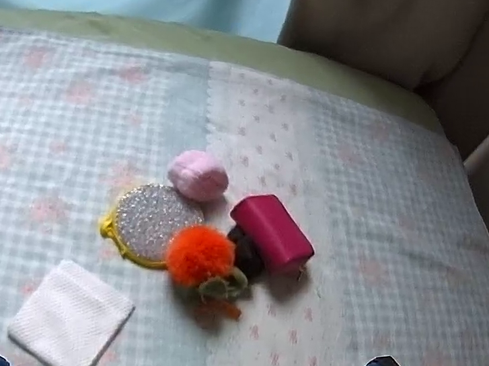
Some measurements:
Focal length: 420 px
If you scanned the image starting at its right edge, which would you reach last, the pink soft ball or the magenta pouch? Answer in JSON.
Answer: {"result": "the pink soft ball"}
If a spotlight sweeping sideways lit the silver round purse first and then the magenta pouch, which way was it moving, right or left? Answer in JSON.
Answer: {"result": "right"}
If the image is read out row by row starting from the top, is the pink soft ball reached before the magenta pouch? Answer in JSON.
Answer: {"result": "yes"}
